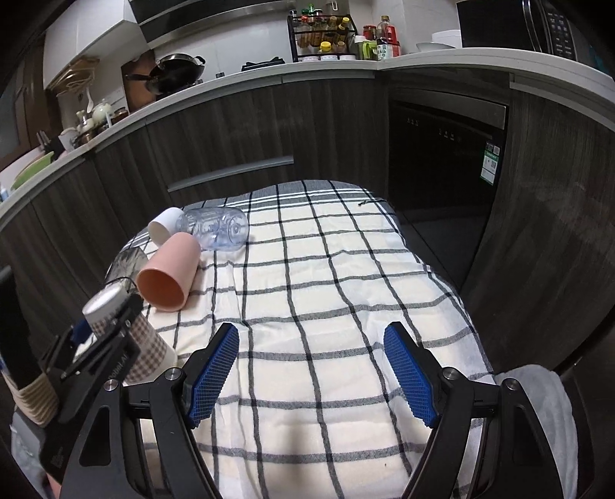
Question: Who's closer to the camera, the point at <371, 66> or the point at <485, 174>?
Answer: The point at <485, 174>

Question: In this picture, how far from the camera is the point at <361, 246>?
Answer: 13.3 in

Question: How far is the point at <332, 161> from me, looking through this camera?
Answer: 37.0 in

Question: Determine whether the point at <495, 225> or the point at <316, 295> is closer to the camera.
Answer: The point at <316, 295>

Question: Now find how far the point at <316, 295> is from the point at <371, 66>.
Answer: 35.8 in

